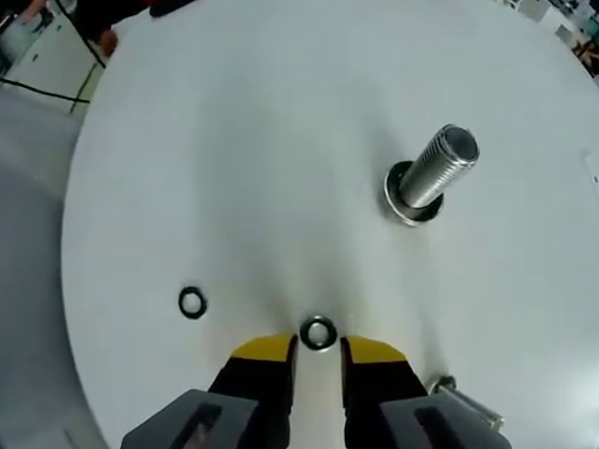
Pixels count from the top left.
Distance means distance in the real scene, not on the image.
Judging from the image, how far is the spot at pixel (337, 127) from the spot at pixel (315, 279)?
Answer:
9.6 centimetres.
How far away does the spot at pixel (395, 173) sit from the point where this was shot?
Answer:
12.5 centimetres.
Which is the far one, the spot at pixel (337, 127) or the spot at pixel (315, 279)?
Answer:
The spot at pixel (337, 127).
Depth estimate for the spot at pixel (206, 165), please.
Answer:
14.9 centimetres.
